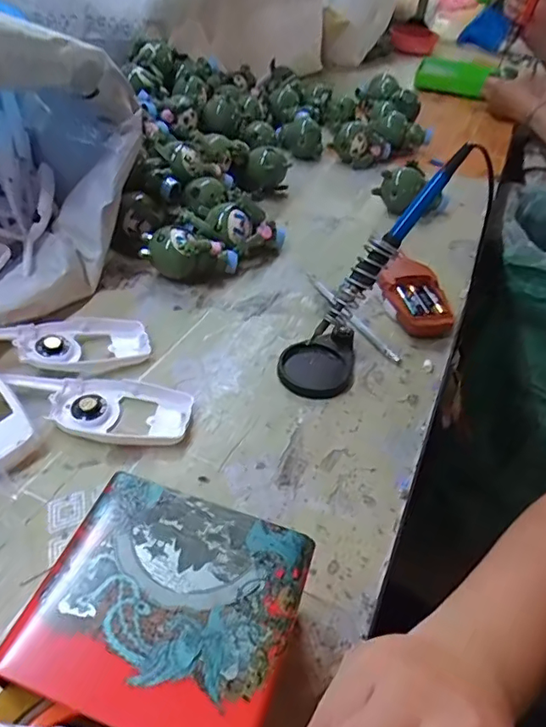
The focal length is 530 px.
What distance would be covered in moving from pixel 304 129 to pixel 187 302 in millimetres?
451

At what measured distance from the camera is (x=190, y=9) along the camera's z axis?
936mm

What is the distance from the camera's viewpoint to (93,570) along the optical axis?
25.3 centimetres

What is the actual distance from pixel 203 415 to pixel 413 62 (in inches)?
51.33

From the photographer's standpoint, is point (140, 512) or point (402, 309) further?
point (402, 309)

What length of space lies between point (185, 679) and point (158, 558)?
0.056 m

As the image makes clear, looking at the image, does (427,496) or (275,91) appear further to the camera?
(275,91)

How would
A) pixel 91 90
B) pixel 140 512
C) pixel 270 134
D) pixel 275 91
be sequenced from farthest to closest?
pixel 275 91 → pixel 270 134 → pixel 91 90 → pixel 140 512

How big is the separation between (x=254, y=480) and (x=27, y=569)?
0.540 feet

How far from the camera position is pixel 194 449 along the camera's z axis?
42.1cm

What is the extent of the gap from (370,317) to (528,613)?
1.169 feet

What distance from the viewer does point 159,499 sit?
282 mm

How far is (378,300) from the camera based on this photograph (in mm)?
577

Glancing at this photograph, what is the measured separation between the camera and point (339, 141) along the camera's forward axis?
84.2 centimetres

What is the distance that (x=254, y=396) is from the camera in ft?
1.551

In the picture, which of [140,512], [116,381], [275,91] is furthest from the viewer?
[275,91]

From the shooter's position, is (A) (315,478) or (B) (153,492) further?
(A) (315,478)

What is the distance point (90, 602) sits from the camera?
0.243 metres

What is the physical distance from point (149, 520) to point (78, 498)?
137 millimetres

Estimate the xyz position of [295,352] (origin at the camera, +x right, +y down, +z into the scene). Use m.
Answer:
(0.022, -0.010, 0.504)

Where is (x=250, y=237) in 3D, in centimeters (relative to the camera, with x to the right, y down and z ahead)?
(-2.6, -14.5, 60.6)

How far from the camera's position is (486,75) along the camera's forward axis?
1.193 m

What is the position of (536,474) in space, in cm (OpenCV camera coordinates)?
(42.8, 18.1, 85.5)
